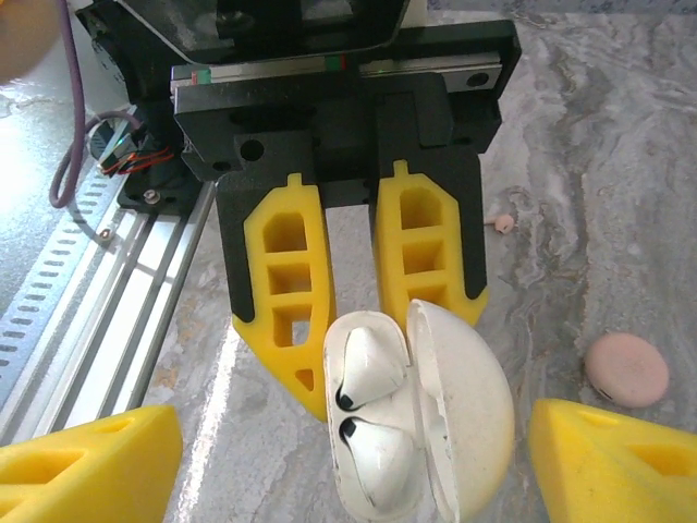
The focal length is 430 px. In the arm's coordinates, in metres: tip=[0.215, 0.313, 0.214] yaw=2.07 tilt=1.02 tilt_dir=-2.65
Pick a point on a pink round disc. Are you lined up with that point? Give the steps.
Pink round disc: at (626, 372)
Where the gripper would land, going straight down: (354, 425)
Error right in the picture ≈ 0.179 m
Error up in the picture ≈ 0.065 m
Picture right, in the arm's axes = (cos(yaw), sin(yaw)) = (cos(2.07), sin(2.07)) = (-0.479, 0.878)
Picture up, in the arm's axes = (-sin(yaw), cos(yaw)) = (-0.878, -0.479)
Move = error right × picture right + error up × picture up = 0.179 × (-0.479, 0.878) + 0.065 × (-0.878, -0.479) = (-0.143, 0.126) m
New position = tip + move = (0.215, 0.313) + (-0.143, 0.126) = (0.072, 0.439) m
Distance to move = √((-0.143)² + 0.126²) = 0.191 m
Lined up (within 0.02 m)? 0.191 ≥ 0.02, so no
